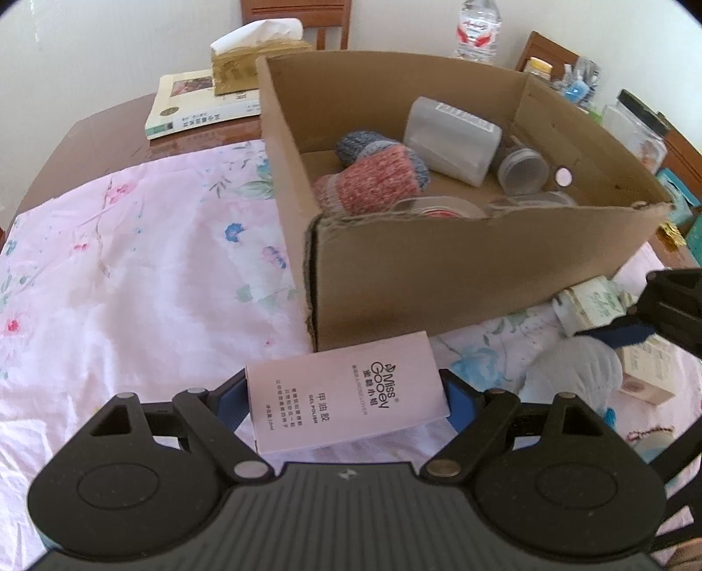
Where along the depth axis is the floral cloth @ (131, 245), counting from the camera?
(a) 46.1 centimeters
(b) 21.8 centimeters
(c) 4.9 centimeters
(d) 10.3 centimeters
b

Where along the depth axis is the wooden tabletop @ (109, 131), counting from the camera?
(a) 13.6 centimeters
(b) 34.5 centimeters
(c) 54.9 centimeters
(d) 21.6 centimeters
b

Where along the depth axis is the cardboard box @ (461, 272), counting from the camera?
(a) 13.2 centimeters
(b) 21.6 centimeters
a

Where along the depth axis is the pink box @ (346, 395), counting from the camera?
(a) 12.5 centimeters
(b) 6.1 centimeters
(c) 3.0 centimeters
a

